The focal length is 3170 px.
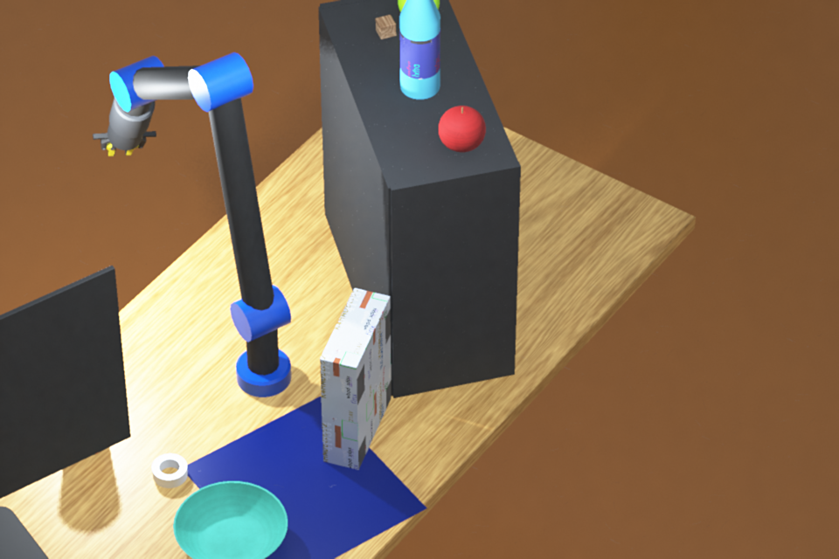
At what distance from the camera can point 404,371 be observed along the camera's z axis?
493.0 cm

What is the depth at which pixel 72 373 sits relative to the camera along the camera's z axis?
4.576 m

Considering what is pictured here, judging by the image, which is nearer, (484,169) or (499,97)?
(484,169)

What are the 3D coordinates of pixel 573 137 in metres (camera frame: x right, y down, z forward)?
(0.308, -0.284, 6.333)

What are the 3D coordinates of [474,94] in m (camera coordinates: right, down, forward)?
(0.084, -0.280, 4.803)

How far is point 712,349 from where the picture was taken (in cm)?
591.4

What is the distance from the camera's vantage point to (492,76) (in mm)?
6465

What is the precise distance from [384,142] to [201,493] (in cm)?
59.7

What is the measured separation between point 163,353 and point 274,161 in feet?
4.270

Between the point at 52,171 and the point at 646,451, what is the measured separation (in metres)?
1.358

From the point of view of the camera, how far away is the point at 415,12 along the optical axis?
4.688 m

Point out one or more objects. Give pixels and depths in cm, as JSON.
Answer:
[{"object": "block", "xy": [385, 26], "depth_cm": 487.9}]

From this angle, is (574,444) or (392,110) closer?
(392,110)

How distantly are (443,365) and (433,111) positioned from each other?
1.388 feet

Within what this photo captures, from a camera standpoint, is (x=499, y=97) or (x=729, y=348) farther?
(x=499, y=97)

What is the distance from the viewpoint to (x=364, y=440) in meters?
4.855

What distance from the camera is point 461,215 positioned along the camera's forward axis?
4726mm

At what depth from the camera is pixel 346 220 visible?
506.5cm
